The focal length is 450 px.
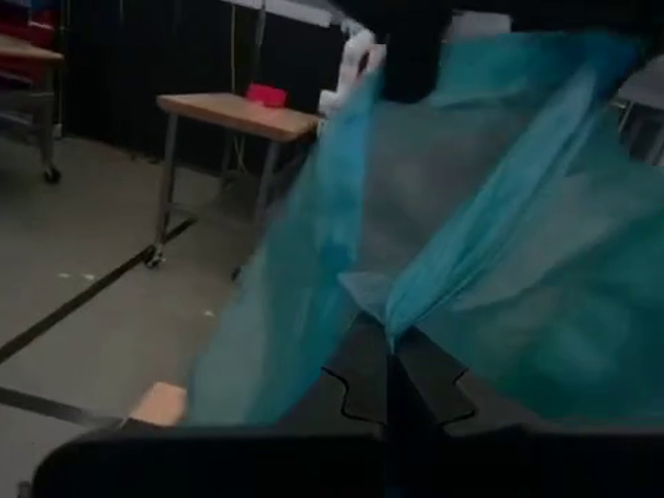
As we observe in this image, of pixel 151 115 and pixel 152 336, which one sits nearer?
pixel 152 336

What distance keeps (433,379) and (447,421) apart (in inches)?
0.43

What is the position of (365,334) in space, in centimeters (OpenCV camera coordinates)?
(0.7, 1.7, 8.9)

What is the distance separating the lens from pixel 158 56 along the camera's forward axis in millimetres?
4425

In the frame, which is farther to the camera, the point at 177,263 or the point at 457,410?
the point at 177,263

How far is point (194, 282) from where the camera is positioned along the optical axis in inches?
104.63

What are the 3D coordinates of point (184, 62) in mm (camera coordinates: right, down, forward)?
(-1444, -1826, 4432)

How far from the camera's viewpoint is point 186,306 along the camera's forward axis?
7.892ft

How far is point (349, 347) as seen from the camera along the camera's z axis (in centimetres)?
8.3

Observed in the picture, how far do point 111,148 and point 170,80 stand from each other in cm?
98.6

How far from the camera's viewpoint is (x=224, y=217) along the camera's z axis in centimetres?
280.9

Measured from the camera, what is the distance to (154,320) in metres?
2.23

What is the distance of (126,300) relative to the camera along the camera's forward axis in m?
2.33

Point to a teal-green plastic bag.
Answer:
[549, 263]

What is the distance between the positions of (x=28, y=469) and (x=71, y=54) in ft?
14.26

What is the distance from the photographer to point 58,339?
1927 mm

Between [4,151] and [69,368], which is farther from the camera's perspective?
[4,151]

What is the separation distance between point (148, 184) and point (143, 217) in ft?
2.52
